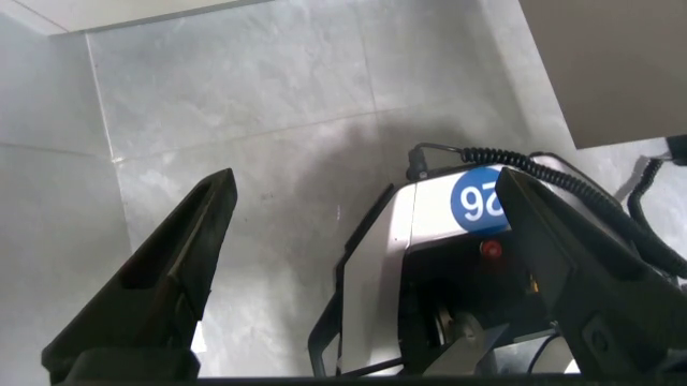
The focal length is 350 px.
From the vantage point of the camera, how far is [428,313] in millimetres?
516

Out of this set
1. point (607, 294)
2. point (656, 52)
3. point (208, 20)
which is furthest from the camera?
point (208, 20)

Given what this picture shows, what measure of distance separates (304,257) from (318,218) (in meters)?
0.09

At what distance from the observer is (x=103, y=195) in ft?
2.25

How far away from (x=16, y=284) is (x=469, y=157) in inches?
26.06

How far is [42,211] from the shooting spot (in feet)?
1.77

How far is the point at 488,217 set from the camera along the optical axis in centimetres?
49.8

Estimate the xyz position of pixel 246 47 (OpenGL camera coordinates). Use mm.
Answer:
(-202, 314, -731)

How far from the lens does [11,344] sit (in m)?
0.45

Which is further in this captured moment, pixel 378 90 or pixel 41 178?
pixel 378 90

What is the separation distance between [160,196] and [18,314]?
32.1 cm

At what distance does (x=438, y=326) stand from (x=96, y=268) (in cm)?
60.7

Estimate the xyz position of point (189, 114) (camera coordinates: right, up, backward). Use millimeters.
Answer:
(-324, 176, -736)

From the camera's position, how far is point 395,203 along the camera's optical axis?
50.1 centimetres

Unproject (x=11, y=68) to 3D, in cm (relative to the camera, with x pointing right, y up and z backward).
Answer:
(-50.4, 19.7, -52.6)

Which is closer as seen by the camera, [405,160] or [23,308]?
[23,308]

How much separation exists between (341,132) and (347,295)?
364 millimetres

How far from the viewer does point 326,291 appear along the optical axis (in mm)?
758

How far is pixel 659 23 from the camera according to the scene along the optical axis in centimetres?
42.2

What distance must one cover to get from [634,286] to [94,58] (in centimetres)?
92.0

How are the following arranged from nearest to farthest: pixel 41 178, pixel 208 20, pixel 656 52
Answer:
pixel 656 52
pixel 41 178
pixel 208 20

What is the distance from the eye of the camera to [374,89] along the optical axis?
74.3 cm

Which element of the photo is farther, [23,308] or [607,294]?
[23,308]
